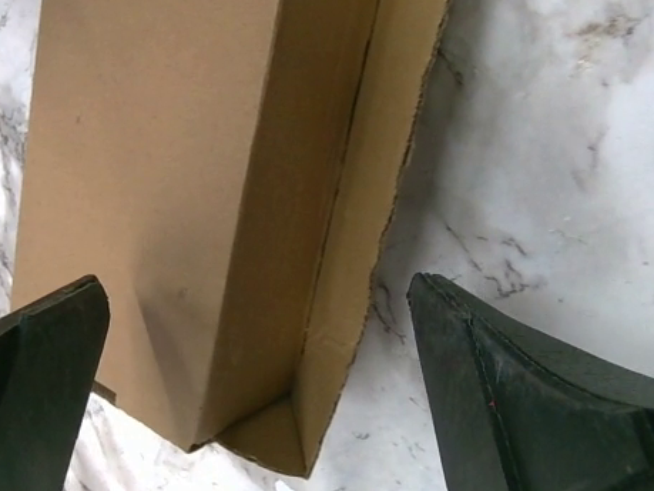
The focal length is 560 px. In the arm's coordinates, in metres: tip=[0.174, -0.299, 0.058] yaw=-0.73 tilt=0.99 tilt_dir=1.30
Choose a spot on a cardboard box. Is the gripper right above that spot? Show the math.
Cardboard box: at (221, 117)
Where the gripper would land: (258, 288)
Gap right in the image ≈ -0.005 m
Gap up in the image ≈ 0.044 m
Image right, in the arm's axes = (cos(yaw), sin(yaw)) = (cos(-0.73), sin(-0.73)) = (0.745, -0.667)
Image up, in the arm's axes = (-sin(yaw), cos(yaw)) = (0.667, 0.745)
Move = gap right × image right + gap up × image up = -0.005 × (0.745, -0.667) + 0.044 × (0.667, 0.745) = (0.026, 0.036) m
New position = tip + move = (0.174, -0.299) + (0.026, 0.036) = (0.200, -0.263) m
Length of the move = √(0.026² + 0.036²) = 0.044 m
Lined up (within 0.02 m)? 0.044 ≥ 0.02, so no
